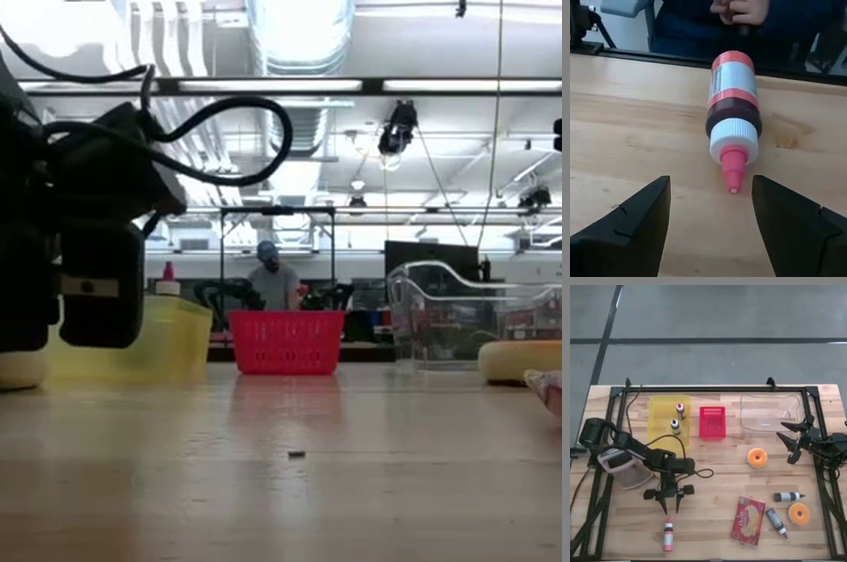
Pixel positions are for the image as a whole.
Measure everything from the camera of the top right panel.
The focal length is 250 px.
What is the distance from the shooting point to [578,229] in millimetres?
116

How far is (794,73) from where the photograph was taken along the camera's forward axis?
9.98 inches

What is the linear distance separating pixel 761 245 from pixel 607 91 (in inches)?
6.32

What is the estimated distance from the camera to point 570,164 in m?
0.143

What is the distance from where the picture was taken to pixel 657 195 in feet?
0.266

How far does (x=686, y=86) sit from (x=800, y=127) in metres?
0.098

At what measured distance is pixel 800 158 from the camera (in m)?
0.167

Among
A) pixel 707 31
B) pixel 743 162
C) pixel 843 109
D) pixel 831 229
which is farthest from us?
pixel 707 31

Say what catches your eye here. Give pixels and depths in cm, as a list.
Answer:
- bottle (731, 115): 14.4 cm

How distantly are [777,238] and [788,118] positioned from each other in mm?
130

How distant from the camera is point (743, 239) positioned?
121 mm

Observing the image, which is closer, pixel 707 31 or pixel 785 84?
pixel 785 84

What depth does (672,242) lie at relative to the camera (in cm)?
11.6

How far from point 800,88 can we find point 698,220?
0.541 feet

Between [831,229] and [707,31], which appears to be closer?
[831,229]

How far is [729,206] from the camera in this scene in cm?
13.4

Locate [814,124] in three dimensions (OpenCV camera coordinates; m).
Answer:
(0.080, -0.010, 0.196)

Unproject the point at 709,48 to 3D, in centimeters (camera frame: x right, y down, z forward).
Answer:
(0.1, -19.5, 54.4)
